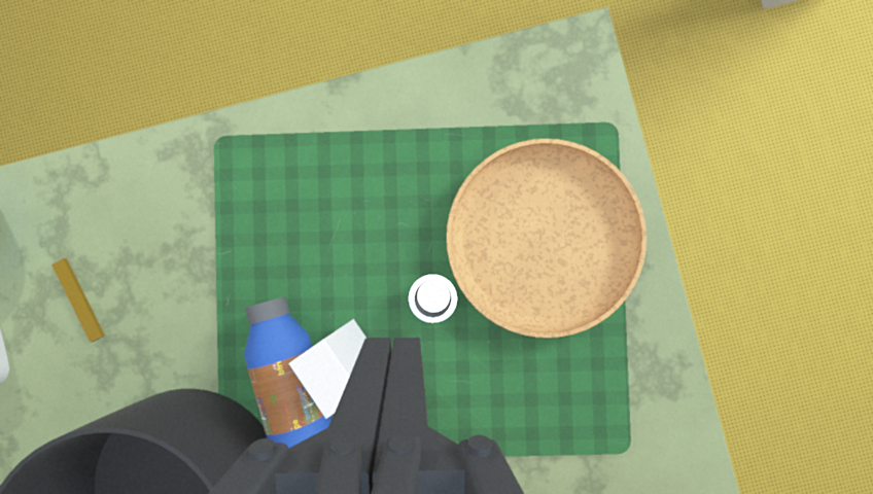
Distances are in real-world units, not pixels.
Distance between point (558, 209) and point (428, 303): 13 cm
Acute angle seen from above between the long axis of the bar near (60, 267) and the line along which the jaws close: 63 degrees
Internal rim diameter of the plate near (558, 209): 15 cm
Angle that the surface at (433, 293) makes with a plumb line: 90 degrees
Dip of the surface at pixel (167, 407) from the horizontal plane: 89 degrees
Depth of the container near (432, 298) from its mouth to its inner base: 2 cm
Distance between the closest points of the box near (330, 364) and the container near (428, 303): 5 cm
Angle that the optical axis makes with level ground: 88 degrees
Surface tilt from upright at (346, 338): 0 degrees
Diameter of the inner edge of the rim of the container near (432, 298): 3 cm
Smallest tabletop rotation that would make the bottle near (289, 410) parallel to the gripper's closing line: 74 degrees
